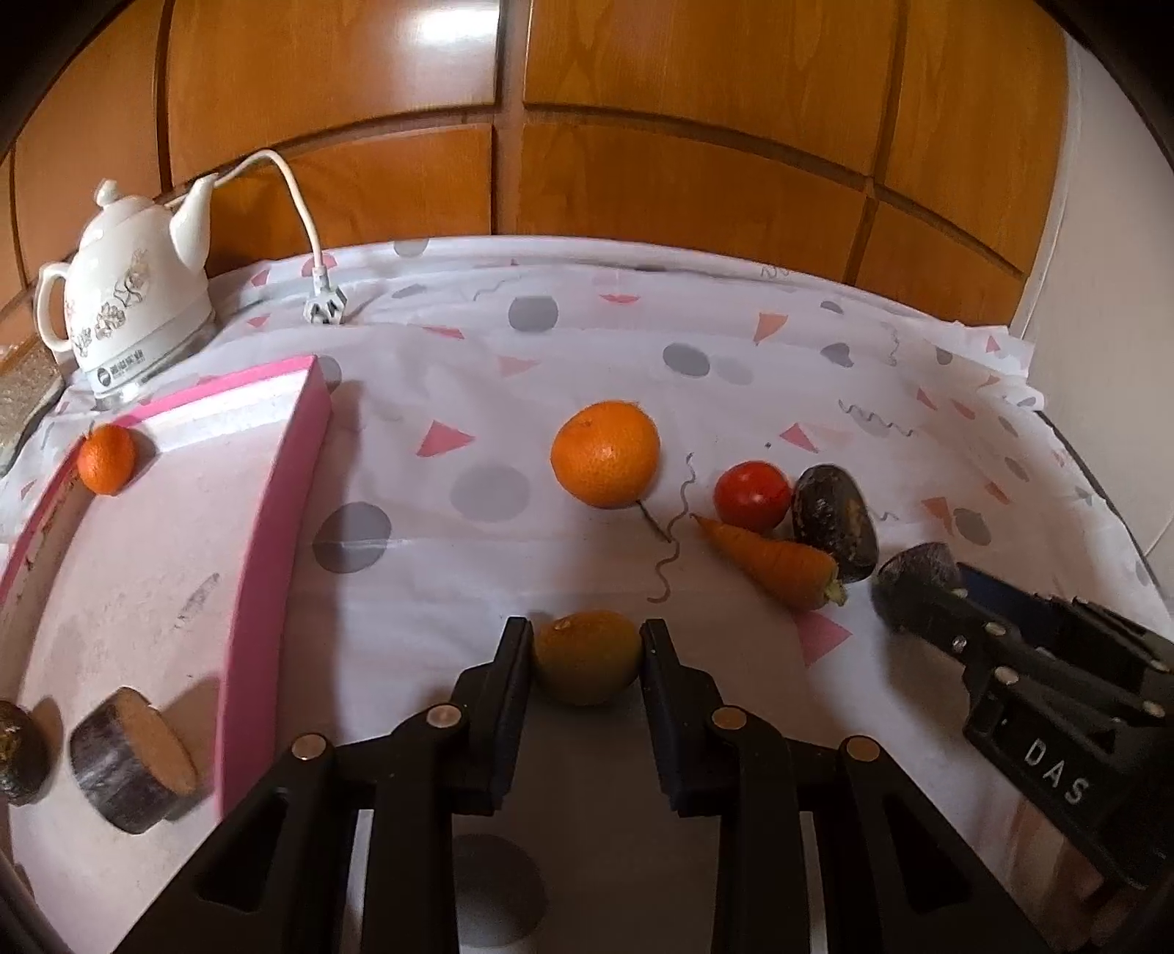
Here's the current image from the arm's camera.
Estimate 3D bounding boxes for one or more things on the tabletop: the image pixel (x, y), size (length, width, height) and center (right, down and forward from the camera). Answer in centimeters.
1. orange carrot: [803, 577], [5.9, 1.6, 1.8], [6.2, 2.9, 14.5] cm

